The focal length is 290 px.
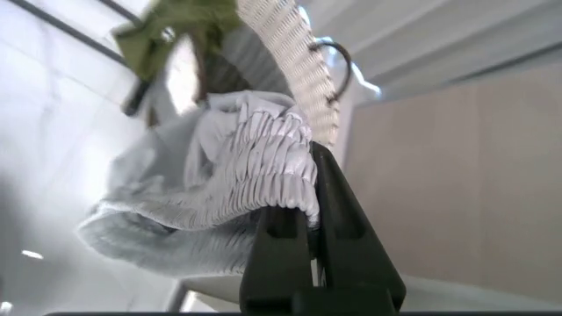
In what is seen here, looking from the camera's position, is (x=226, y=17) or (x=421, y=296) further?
(x=421, y=296)

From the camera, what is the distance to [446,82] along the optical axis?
1280mm

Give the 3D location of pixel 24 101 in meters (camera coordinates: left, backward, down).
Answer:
(0.625, -0.688, -0.141)

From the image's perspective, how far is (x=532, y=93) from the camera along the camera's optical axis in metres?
0.924

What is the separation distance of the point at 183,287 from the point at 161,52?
67.0 cm

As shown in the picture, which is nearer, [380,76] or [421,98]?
[421,98]

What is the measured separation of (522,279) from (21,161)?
1306 millimetres

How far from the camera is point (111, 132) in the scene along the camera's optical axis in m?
0.793

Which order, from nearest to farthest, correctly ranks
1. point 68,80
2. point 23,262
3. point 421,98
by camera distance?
point 23,262
point 68,80
point 421,98

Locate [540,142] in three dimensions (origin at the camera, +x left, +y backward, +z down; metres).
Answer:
(-0.800, -0.849, -0.049)

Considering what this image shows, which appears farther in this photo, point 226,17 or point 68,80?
point 68,80

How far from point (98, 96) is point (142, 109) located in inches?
4.55

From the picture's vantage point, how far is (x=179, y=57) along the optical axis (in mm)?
506

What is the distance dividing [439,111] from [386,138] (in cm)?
22.9

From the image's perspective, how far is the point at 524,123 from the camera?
0.901m

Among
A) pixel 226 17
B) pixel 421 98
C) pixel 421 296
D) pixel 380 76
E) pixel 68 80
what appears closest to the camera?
pixel 226 17

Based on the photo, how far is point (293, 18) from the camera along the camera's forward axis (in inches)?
26.47

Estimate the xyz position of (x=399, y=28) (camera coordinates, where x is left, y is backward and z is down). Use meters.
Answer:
(-0.507, -1.177, -0.546)

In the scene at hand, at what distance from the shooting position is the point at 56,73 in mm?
734

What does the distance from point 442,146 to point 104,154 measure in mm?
1131

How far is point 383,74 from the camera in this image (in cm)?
144.8

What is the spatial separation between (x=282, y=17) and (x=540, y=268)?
3.044ft

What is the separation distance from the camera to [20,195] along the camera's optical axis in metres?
0.660
